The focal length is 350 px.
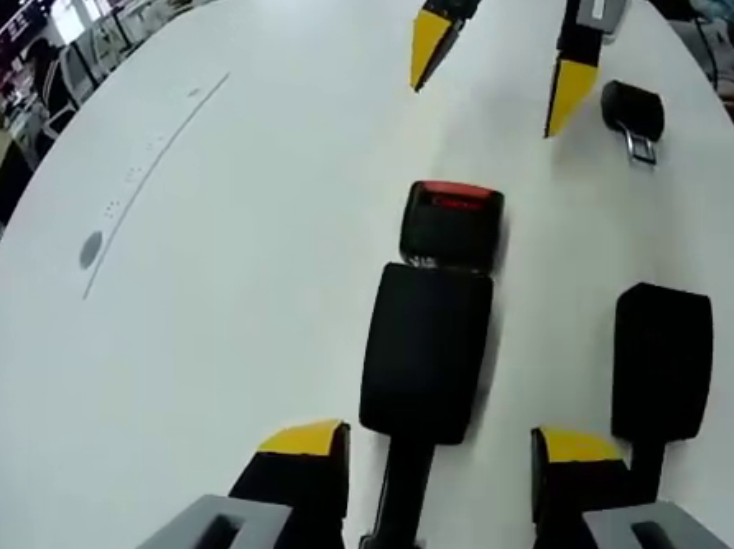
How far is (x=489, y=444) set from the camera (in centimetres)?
14.4

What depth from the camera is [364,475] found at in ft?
0.493

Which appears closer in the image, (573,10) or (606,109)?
(573,10)

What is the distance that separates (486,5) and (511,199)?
324 millimetres

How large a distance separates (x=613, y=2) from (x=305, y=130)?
236 millimetres

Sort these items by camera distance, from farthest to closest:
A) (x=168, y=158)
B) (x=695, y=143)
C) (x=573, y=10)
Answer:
(x=168, y=158)
(x=695, y=143)
(x=573, y=10)

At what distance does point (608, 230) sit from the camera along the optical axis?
17.2 cm

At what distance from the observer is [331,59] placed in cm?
30.7

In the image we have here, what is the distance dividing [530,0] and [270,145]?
395 mm

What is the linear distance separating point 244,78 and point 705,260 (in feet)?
1.504

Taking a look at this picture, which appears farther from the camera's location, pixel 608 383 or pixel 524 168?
pixel 524 168

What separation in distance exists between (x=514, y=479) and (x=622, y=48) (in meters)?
0.431

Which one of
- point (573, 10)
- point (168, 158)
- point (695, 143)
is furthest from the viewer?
point (168, 158)

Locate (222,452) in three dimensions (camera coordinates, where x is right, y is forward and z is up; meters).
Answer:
(-0.087, 0.170, -0.101)

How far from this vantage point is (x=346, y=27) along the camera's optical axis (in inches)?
13.43

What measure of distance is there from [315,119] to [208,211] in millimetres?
113

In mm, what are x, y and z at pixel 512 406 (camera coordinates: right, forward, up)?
(67, 148, -65)

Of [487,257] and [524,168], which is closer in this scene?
[487,257]

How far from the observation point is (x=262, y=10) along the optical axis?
1.475 feet

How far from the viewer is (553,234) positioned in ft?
0.588

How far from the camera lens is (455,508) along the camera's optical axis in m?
0.134

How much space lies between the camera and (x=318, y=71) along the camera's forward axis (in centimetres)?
30.1

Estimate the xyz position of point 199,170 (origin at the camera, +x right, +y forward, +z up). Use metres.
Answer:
(-0.151, 0.273, 0.088)
